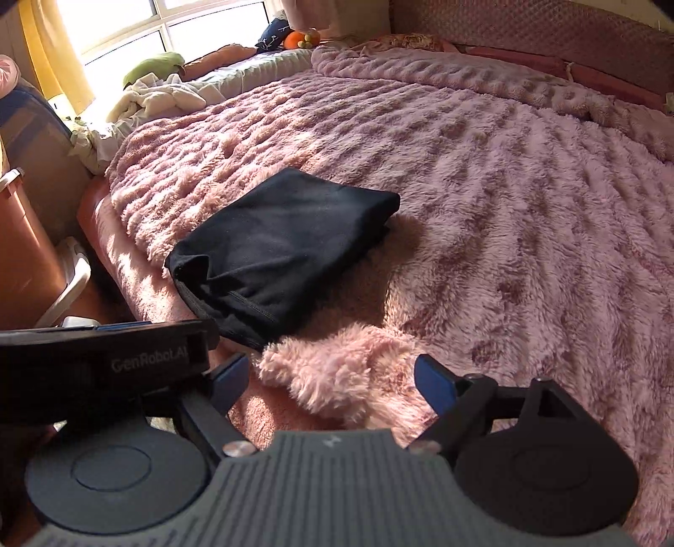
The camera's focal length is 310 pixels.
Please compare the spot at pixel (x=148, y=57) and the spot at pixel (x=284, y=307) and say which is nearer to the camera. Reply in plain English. The closer one is the spot at pixel (x=284, y=307).
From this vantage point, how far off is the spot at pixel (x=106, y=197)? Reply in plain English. 79.8cm, roughly.
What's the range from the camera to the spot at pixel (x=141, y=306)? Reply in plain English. Roughly 43.6cm.
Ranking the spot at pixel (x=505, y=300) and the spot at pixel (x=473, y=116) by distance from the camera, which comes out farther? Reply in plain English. The spot at pixel (x=473, y=116) is farther.
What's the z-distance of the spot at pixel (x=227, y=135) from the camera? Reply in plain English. Depth: 68.8cm.
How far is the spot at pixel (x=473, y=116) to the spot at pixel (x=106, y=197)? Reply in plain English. Estimated: 106.4cm.
